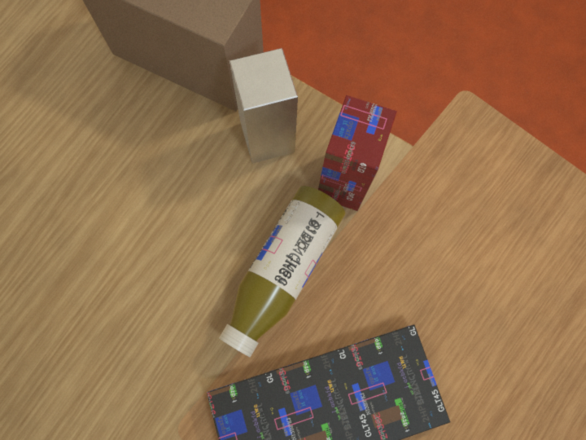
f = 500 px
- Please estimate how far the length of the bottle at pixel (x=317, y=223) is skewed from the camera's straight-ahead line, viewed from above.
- 27 deg
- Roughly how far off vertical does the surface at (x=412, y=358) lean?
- 90 deg
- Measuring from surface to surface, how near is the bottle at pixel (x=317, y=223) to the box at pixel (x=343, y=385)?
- 1.6 cm
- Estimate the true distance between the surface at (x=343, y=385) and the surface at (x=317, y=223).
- 13.2 cm
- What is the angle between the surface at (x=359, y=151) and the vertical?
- 90 deg
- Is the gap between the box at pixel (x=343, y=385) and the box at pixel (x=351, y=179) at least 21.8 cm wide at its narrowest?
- no
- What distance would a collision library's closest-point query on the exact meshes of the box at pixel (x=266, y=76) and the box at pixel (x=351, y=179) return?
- 3.4 cm
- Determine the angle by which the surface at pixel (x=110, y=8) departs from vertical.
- 0 deg
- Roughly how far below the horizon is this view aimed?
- 75 deg
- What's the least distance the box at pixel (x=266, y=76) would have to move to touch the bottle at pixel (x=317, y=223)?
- 4.3 cm
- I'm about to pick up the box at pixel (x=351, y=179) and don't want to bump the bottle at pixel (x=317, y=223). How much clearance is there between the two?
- 0.8 cm
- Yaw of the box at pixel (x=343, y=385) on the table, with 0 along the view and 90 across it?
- 69 deg
